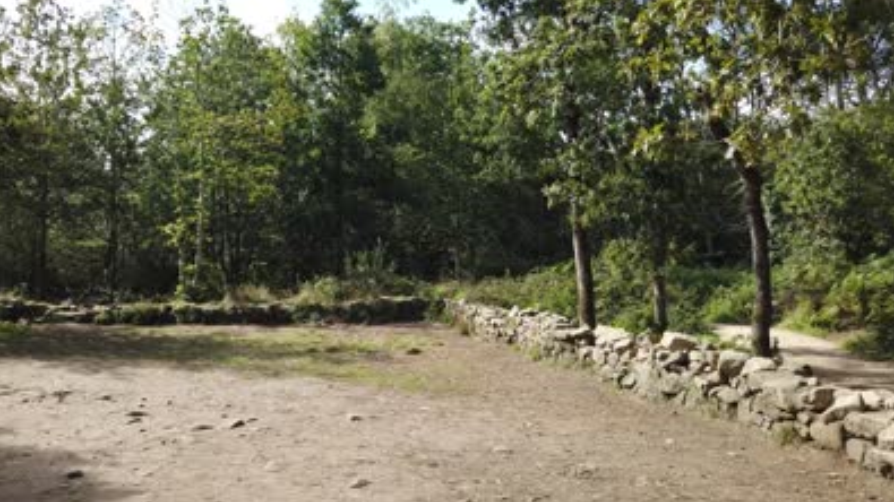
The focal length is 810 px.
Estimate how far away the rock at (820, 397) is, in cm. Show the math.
Endpoints: (803, 399), (834, 399)
Actual size ≈ 25.1 cm
Size in the image = 834 - 803 = 31 px
Distance = focal length · actual size / size in the image = 810 · 25.1 / 31 = 655.8 cm
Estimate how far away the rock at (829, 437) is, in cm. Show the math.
Endpoints: (810, 435), (844, 435)
Actual size ≈ 27.4 cm
Size in the image = 844 - 810 = 34 px
Distance = focal length · actual size / size in the image = 810 · 27.4 / 34 = 652.8 cm
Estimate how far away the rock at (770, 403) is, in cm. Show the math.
Endpoints: (753, 404), (790, 404)
Actual size ≈ 32.1 cm
Size in the image = 790 - 753 = 37 px
Distance = focal length · actual size / size in the image = 810 · 32.1 / 37 = 702.7 cm
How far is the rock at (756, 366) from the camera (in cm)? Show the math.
Endpoints: (741, 368), (777, 364)
Actual size ≈ 33.5 cm
Size in the image = √((777 - 741)² + (368 - 364)²) = 36 px
Distance = focal length · actual size / size in the image = 810 · 33.5 / 36 = 753.8 cm
